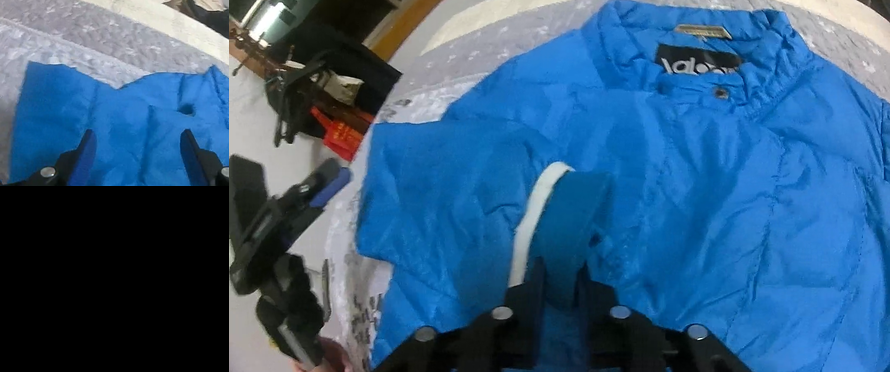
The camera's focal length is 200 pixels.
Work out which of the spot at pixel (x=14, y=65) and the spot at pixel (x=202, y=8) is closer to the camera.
The spot at pixel (x=14, y=65)

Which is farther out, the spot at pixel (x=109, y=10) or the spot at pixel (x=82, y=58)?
The spot at pixel (x=109, y=10)

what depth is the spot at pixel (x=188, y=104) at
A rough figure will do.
0.28m

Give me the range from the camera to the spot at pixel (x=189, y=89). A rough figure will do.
0.29m

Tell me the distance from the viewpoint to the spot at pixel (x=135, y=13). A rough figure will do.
0.44m

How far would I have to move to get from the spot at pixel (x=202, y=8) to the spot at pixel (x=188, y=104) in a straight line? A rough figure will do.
0.89m

